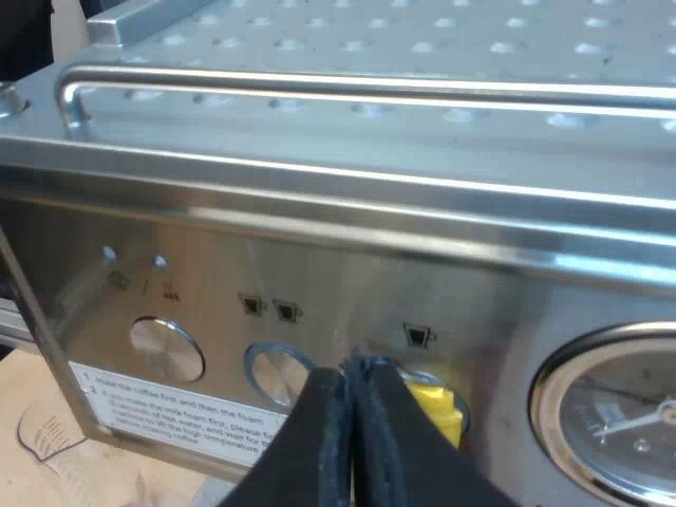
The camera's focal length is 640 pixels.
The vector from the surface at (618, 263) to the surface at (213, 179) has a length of 7 centimetres.
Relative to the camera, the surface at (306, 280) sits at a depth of 12 centimetres.
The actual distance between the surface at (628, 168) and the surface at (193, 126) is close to 8 centimetres.
